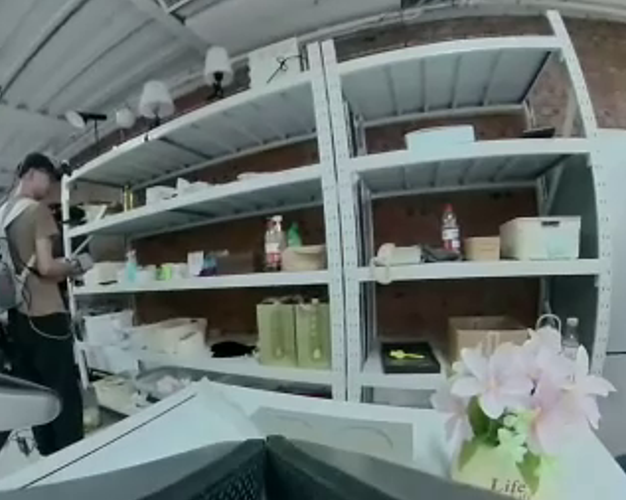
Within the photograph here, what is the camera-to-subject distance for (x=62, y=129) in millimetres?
2706

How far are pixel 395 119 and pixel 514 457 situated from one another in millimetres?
1762

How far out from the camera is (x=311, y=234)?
186.0 cm

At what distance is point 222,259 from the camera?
4.515 feet

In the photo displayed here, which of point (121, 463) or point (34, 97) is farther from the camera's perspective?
point (34, 97)

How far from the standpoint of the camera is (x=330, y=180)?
3.873 feet

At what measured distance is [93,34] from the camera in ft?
5.42

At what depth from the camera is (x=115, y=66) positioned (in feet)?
6.81

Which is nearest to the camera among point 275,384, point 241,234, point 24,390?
point 24,390

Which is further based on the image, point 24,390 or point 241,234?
point 241,234

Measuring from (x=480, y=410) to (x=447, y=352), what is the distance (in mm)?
1223

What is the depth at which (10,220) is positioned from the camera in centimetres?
97.8

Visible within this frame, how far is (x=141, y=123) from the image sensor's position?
234.4cm

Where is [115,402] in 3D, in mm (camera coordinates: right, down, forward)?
(-1331, 1020, 1588)

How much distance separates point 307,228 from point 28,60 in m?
2.62

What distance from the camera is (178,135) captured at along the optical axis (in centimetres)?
154.0

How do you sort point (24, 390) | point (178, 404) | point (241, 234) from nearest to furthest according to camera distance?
point (24, 390) → point (178, 404) → point (241, 234)

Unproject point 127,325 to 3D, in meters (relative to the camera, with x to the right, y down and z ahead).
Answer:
(-1.258, 0.491, 1.743)

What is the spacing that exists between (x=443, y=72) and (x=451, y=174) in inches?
17.95

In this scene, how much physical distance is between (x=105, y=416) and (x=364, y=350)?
1.91 metres

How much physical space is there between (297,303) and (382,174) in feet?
2.18

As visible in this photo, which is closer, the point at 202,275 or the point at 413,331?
the point at 202,275

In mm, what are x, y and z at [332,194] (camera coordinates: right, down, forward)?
(78, -216, 1180)
